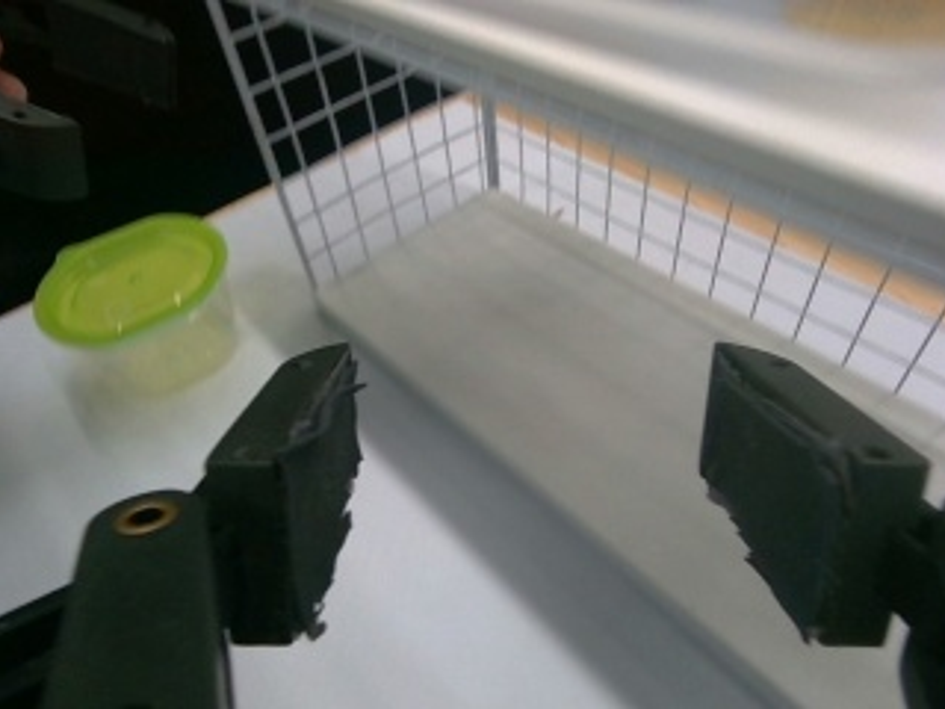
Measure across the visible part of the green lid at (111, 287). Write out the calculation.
Actual size ≈ 10.3 cm
Opposite edges: (35, 317), (223, 245)
Size in pixels = √((223 - 35)² + (317 - 245)²) = 201 px
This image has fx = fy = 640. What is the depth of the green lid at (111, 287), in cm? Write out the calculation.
Depth = focal length × actual size / size in pixels = 640 × 10.3 / 201 = 32.8 cm
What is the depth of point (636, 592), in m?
0.270
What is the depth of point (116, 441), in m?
0.353
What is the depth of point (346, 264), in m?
0.436
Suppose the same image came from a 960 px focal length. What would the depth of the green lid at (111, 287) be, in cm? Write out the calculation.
Depth = focal length × actual size / size in pixels = 960 × 10.3 / 201 = 49.2 cm
